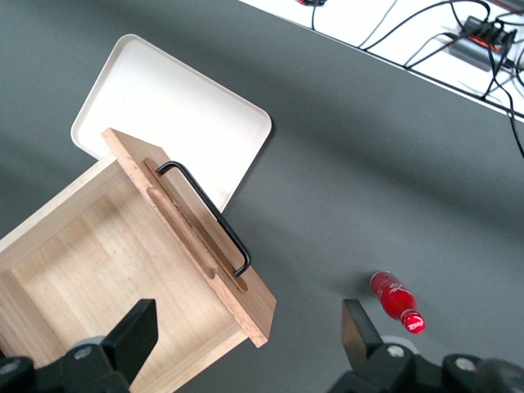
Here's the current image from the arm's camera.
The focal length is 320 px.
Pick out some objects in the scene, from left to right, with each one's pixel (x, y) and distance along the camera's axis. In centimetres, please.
1. wooden drawer: [121, 234]; 46.3 cm
2. white tray: [141, 91]; 67.1 cm
3. red bottle: [397, 301]; 48.7 cm
4. black electronic device: [485, 46]; 58.7 cm

